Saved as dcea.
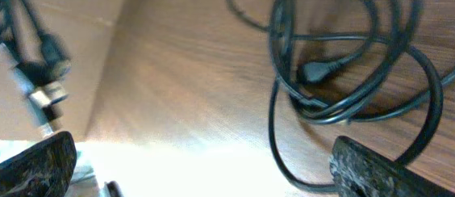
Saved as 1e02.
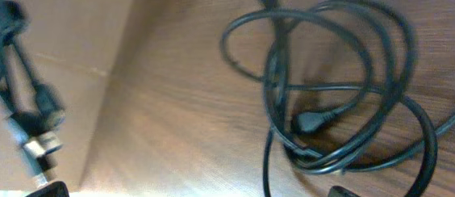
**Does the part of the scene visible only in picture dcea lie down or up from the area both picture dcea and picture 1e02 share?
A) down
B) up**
A

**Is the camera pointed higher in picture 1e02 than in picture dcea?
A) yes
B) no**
A

